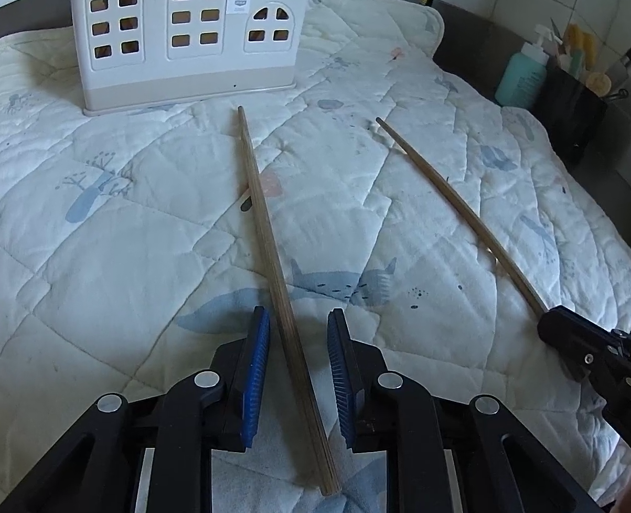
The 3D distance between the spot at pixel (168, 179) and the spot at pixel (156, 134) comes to 5.4 cm.
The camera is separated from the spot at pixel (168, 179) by 16.5 cm.
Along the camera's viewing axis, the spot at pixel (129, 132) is 18.7 cm out.
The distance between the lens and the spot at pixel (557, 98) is 34.3 cm.
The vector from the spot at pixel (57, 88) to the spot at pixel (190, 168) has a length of 22.7 cm.
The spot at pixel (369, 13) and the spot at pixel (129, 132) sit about 35.3 cm from each other.
